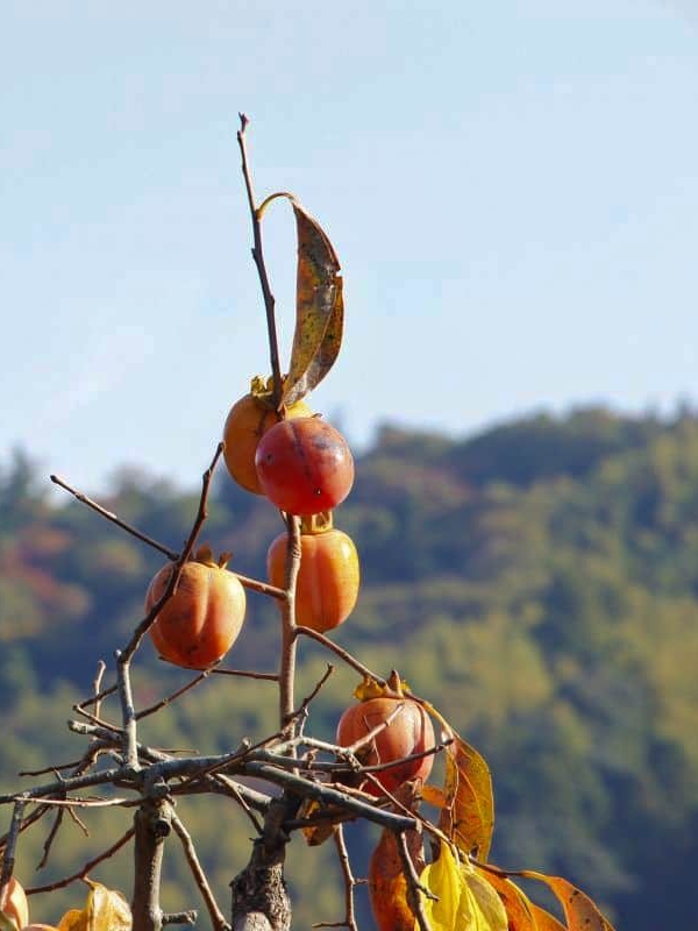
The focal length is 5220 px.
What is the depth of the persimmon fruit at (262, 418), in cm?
338.0
